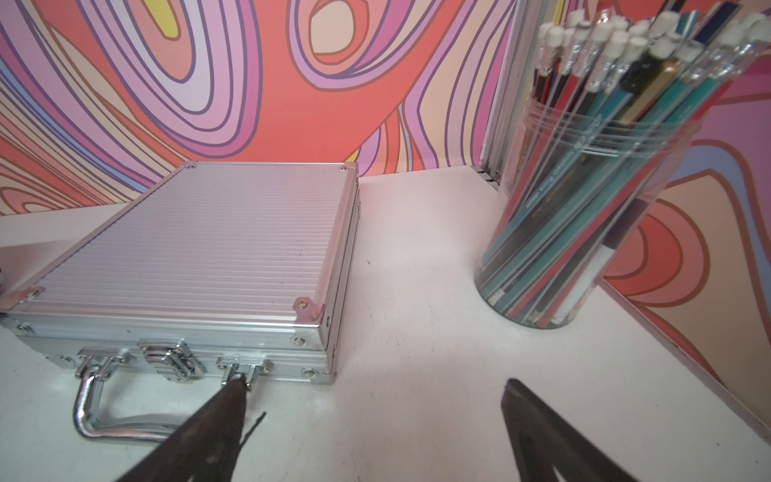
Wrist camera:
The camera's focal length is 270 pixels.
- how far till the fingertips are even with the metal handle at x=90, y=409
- 4.3cm or so.
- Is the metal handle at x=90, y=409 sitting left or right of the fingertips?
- Left, as far as I can tell.
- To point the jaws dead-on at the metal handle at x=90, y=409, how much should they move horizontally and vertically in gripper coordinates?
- The gripper should go 17.9cm left and 7.6cm down.
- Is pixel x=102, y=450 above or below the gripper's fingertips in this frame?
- In the frame, pixel x=102, y=450 is below the gripper's fingertips.
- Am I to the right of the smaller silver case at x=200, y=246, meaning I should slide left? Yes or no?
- yes
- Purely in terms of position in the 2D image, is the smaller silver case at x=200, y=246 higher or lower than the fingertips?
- In the 2D image, the smaller silver case at x=200, y=246 appears higher than the fingertips.
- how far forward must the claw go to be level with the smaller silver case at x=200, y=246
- 12.4cm along the approach axis.
